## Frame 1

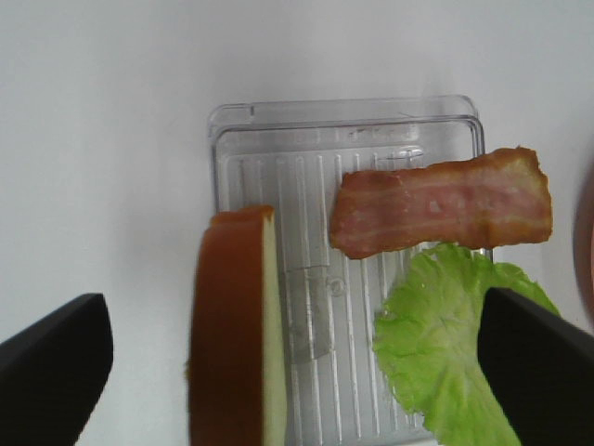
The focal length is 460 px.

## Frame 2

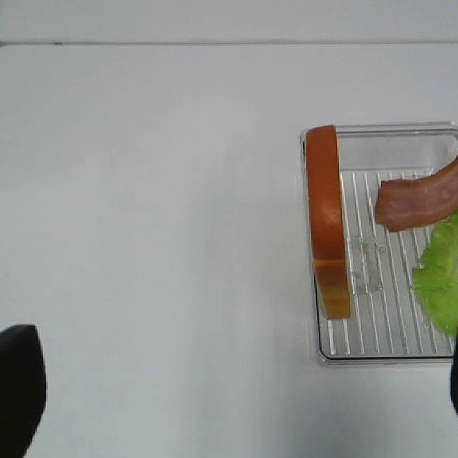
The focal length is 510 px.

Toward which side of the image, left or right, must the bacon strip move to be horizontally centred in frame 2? left
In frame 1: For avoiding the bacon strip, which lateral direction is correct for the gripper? left
